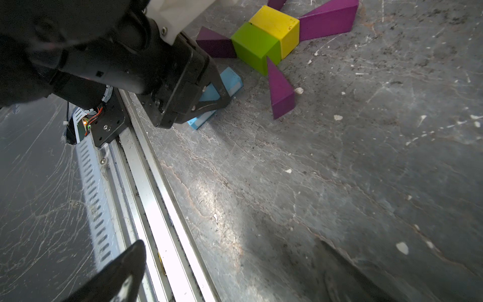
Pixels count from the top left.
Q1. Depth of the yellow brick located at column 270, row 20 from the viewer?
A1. approximately 21 cm

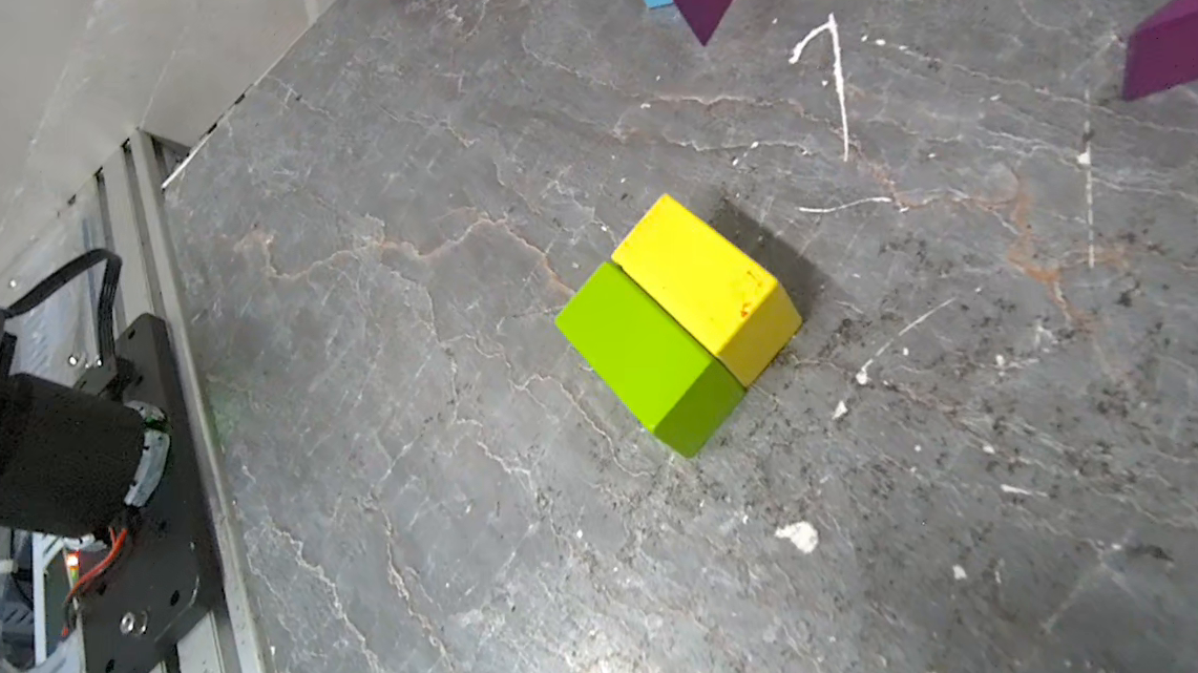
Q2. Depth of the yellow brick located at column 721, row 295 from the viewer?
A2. approximately 23 cm

